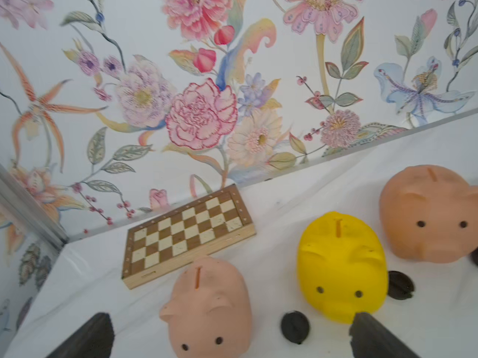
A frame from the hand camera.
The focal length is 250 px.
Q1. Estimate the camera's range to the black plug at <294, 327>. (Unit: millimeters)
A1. 304 mm.

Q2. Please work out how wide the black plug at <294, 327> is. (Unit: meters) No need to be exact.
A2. 0.03 m.

